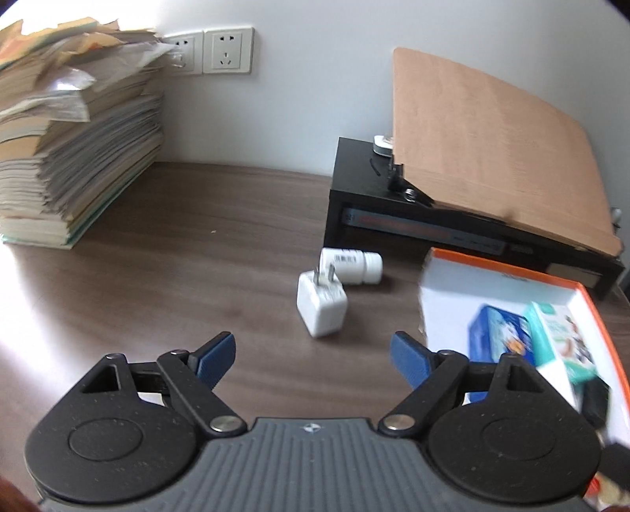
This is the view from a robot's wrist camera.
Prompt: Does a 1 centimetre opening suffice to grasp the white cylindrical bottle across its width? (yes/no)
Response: no

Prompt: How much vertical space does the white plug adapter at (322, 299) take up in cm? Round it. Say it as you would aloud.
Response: four centimetres

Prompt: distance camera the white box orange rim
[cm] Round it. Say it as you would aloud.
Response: twenty-eight centimetres

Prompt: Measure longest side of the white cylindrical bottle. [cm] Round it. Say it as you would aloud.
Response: six centimetres

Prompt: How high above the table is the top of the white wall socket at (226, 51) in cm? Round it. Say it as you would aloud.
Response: twenty-three centimetres

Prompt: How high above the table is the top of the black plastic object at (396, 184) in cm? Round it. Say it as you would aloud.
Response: ten centimetres

